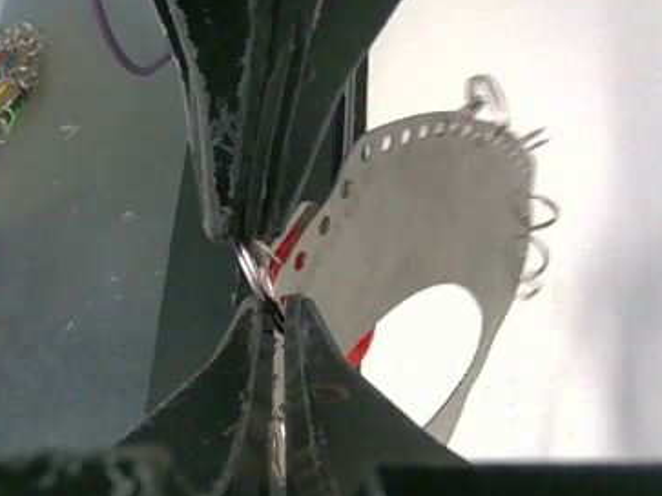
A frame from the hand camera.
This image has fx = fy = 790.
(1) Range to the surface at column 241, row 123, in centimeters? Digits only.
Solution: 11.5
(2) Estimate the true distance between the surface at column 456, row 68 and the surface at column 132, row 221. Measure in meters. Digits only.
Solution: 0.258
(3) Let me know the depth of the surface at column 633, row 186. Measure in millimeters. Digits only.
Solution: 361
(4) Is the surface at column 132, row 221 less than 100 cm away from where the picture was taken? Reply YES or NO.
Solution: YES
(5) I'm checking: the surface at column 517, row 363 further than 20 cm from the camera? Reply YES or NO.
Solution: YES
